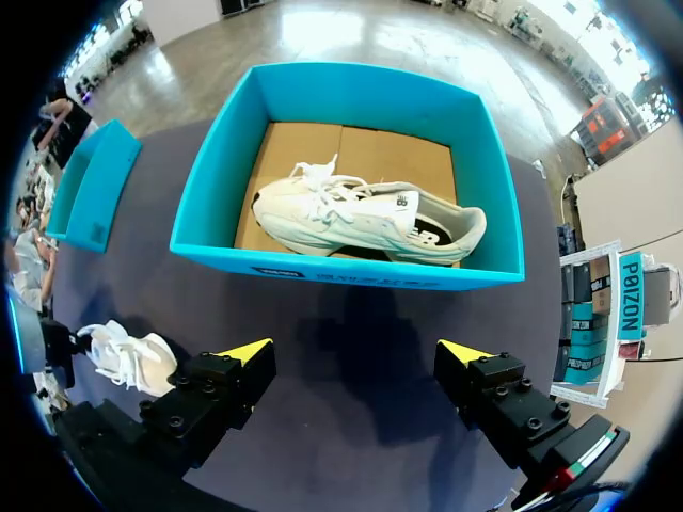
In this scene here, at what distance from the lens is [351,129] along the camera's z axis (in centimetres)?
35.8

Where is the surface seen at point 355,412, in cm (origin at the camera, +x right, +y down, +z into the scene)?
(-0.1, 22.4, 28.1)

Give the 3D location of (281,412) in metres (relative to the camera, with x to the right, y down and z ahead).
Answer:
(-0.114, 0.227, 0.270)

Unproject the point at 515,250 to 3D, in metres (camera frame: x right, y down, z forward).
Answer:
(0.179, -0.013, 0.206)

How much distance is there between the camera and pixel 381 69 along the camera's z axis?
0.24 m

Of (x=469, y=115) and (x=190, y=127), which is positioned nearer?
(x=469, y=115)

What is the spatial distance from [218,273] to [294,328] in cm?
14.6

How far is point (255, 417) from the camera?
0.863ft

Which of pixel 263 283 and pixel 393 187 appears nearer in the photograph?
pixel 393 187

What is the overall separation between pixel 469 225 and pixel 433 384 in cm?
24.2

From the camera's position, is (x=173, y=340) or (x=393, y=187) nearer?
(x=393, y=187)

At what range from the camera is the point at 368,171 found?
346 millimetres

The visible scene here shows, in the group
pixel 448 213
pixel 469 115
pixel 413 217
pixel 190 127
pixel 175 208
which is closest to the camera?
pixel 413 217

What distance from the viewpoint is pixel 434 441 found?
0.911 ft

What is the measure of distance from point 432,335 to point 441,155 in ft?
1.05

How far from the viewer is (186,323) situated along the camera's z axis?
279 millimetres

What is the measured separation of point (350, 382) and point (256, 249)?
23.7 cm

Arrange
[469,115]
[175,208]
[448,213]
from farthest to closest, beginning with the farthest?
[175,208] > [469,115] > [448,213]

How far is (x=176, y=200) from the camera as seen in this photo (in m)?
0.31

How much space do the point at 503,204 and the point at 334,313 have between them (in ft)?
0.88

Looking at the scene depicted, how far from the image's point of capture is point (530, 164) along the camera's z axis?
413mm

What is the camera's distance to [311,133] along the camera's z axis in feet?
1.14

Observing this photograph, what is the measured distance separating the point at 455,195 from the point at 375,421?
1.297ft
